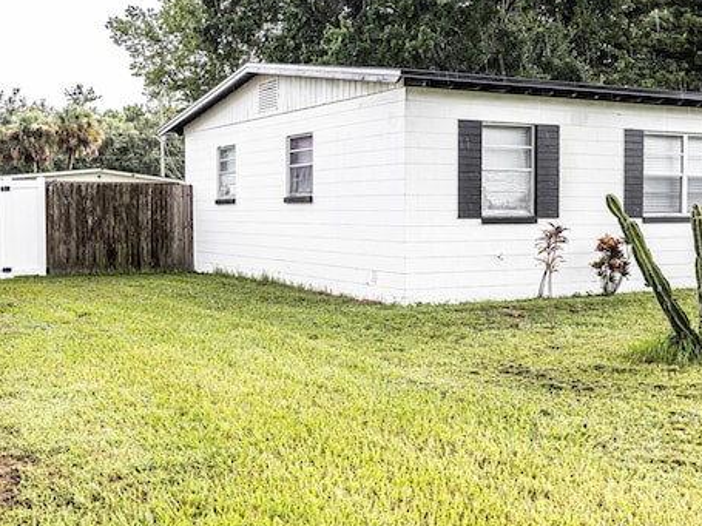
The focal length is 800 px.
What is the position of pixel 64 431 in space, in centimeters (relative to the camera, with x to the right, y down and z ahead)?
(-147, 86, 411)

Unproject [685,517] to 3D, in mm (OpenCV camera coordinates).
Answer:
(1289, 979, 3131)

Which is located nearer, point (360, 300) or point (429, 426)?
point (429, 426)

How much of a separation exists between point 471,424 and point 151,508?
71.4 inches

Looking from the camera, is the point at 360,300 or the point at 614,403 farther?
the point at 360,300

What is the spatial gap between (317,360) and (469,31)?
61.8 feet

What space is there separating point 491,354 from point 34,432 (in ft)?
11.8

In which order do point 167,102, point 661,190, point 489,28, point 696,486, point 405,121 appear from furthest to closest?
point 167,102 → point 489,28 → point 661,190 → point 405,121 → point 696,486

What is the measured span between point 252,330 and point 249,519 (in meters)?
4.45

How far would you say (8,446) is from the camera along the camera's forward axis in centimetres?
388

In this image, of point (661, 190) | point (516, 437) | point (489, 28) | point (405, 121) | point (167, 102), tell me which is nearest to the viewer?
point (516, 437)

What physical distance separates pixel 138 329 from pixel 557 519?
5.17m

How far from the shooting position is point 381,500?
3.22m

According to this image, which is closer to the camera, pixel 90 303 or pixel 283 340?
pixel 283 340

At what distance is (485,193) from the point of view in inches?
396

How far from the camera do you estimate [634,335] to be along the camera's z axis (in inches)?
286

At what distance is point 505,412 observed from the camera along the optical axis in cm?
458

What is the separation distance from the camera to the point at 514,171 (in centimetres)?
1022

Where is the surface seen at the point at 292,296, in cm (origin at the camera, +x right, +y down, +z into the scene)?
(-76, 44, 1038)

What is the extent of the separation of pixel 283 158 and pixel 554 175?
13.6 ft

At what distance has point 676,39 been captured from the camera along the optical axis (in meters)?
21.6

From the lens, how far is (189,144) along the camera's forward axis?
623 inches

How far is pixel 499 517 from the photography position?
3091 mm
